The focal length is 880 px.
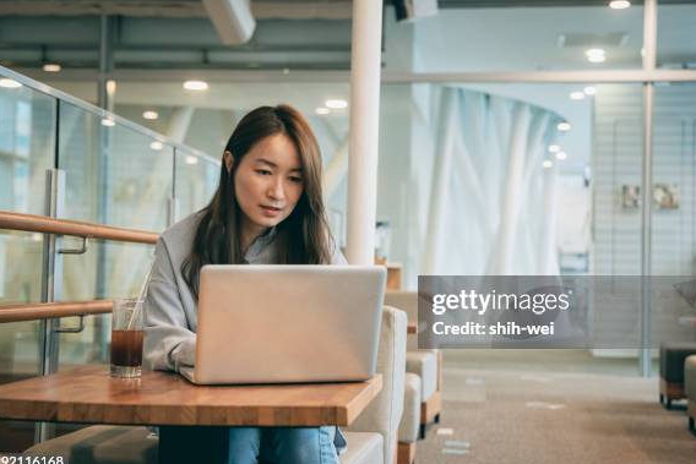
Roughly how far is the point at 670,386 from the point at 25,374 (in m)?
3.86

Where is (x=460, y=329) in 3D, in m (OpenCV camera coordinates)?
(0.92, 0.81, 7.29)

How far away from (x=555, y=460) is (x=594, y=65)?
13.7 ft

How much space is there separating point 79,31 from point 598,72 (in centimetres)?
438

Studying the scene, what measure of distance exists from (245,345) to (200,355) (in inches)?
3.0

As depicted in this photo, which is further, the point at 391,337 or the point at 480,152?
the point at 480,152

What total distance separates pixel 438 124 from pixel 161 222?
3339mm

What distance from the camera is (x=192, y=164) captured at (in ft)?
16.4

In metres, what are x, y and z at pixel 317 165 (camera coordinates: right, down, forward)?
(-0.06, -0.14, 1.88)

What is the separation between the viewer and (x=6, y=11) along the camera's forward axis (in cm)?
742

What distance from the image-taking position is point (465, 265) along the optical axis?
738cm

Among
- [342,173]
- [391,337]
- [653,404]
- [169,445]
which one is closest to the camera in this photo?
[169,445]

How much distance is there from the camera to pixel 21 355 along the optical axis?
120 inches

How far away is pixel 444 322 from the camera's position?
7301 millimetres

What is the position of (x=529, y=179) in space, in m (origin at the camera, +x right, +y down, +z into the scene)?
(1.54, -0.45, 7.49)

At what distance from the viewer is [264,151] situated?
186 centimetres

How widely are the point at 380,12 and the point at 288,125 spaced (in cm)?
301

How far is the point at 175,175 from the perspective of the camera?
4.76 meters

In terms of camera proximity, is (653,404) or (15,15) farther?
(15,15)

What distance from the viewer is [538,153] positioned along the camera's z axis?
7645mm

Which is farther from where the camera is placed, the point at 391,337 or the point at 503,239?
the point at 503,239

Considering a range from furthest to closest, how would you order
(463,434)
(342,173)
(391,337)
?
(342,173)
(463,434)
(391,337)

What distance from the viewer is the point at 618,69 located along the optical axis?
23.1ft
